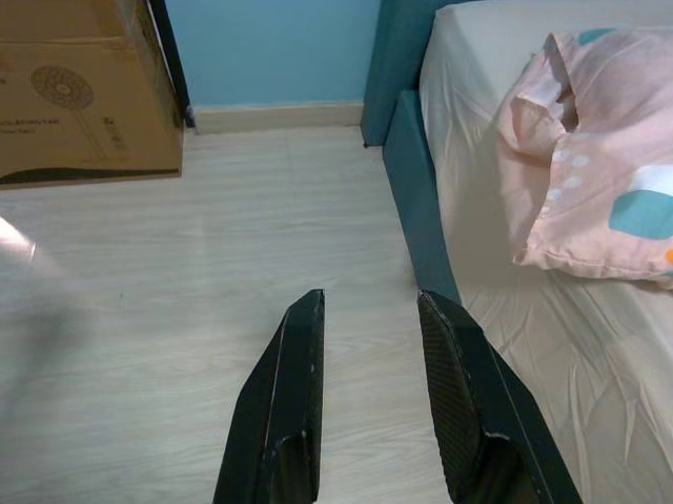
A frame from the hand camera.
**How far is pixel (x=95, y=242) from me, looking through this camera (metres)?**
Estimated at 0.87 meters.

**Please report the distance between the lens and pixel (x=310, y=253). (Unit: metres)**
That's 0.92 meters.

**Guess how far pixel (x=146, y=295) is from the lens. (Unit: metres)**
It's 0.84 meters away.

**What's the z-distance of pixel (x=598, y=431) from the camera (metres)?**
That's 0.40 meters.

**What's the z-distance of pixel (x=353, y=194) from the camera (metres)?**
Close to 1.01 meters.

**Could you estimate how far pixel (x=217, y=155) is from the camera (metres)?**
Roughly 1.02 meters.

